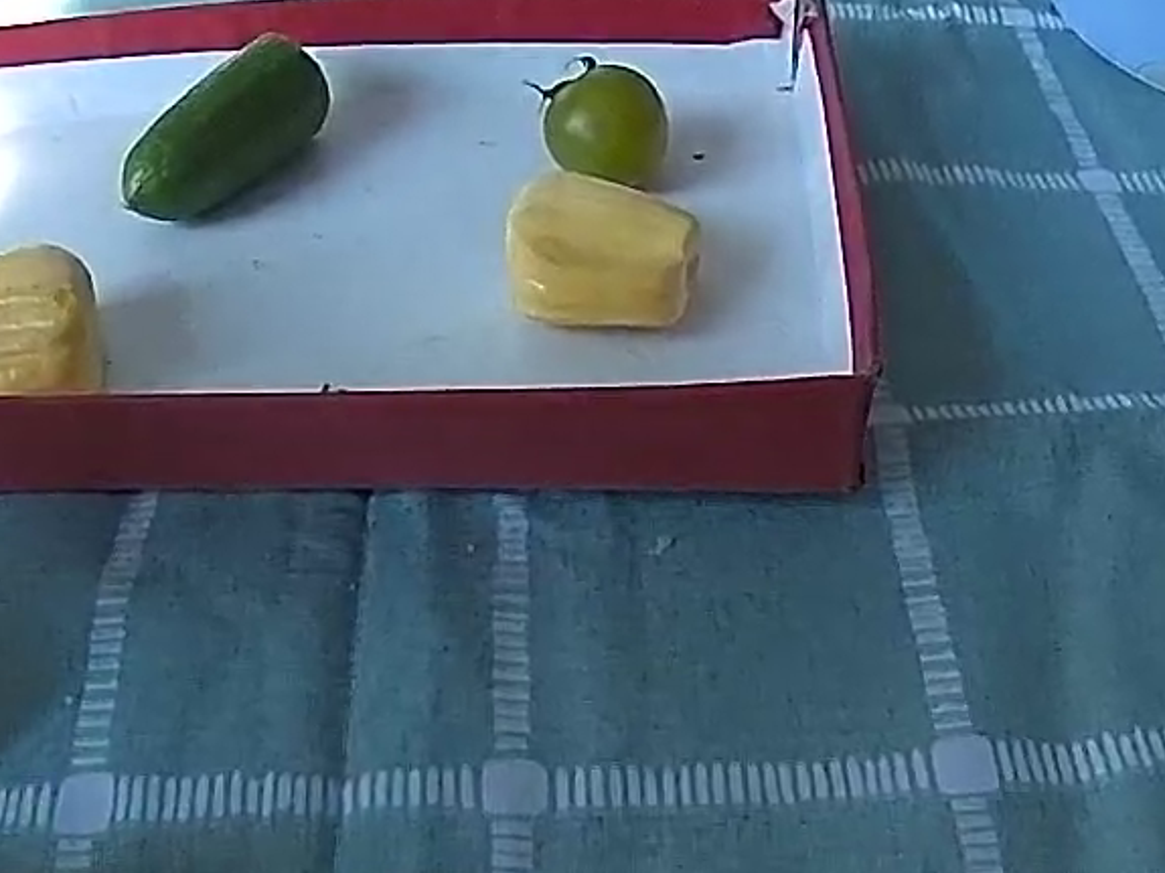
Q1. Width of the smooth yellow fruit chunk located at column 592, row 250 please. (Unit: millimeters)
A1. About 47 mm across.

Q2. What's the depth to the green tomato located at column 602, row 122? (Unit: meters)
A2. Around 0.405 m.

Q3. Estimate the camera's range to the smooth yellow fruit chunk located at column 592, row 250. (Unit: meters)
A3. 0.369 m, roughly.

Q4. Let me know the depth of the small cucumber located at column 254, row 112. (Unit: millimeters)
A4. 413 mm, roughly.

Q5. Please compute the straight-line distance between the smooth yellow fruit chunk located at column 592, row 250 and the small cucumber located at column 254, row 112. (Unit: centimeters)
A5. 11.8 cm or so.

